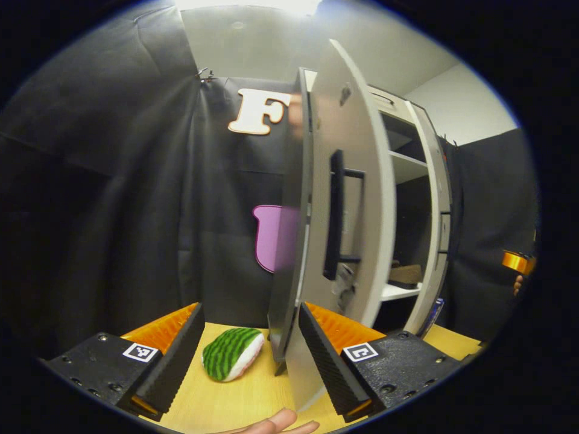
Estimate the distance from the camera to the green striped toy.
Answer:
39.5 cm
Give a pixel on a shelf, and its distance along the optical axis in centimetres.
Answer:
(400, 291), 46.2 cm
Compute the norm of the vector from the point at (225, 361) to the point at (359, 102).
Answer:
68.4 cm
